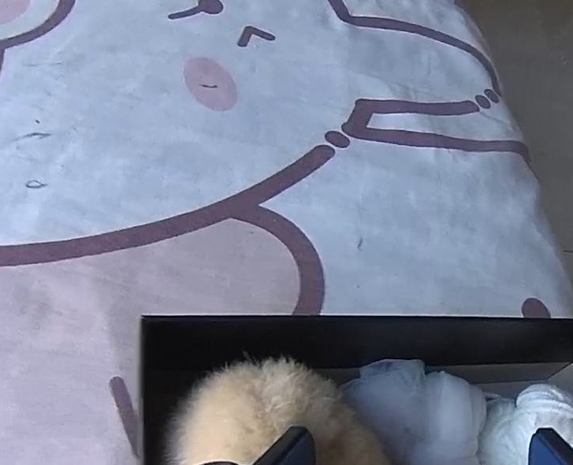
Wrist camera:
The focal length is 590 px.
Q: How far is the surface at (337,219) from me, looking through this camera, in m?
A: It's about 0.295 m away.
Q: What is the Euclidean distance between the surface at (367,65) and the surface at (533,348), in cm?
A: Roughly 22.2 cm.
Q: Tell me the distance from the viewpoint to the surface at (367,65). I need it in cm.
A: That's 38.2 cm.
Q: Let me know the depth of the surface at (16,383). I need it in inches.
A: It's about 8.6 in away.
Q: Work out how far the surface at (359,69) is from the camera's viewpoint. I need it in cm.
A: 37.8 cm from the camera.
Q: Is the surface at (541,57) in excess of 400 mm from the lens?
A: yes
